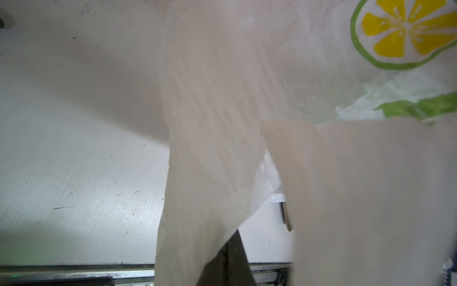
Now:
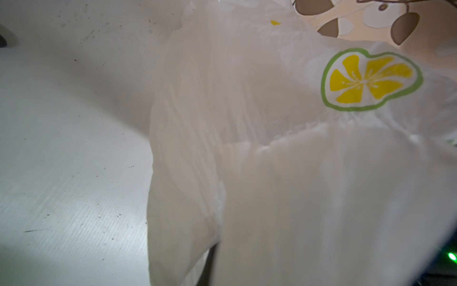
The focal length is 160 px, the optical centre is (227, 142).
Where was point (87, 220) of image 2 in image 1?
[108, 197]
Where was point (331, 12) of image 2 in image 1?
out of view
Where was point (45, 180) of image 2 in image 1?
[63, 161]
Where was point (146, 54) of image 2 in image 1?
[145, 27]
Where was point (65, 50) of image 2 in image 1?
[62, 28]
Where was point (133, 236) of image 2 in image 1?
[152, 211]
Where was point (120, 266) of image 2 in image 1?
[143, 239]
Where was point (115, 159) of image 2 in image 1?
[126, 138]
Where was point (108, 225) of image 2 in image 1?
[127, 201]
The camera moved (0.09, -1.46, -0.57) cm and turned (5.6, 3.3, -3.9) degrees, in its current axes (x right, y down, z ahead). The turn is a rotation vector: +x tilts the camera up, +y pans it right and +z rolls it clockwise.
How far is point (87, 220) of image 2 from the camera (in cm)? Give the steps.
In image 1: (108, 197)
Lens distortion: small, but non-square pixels can throw off triangulation
Estimated depth ≈ 19.7 cm
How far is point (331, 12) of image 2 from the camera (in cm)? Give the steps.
In image 1: out of view, so can't triangulate
Estimated depth ≈ 46.3 cm
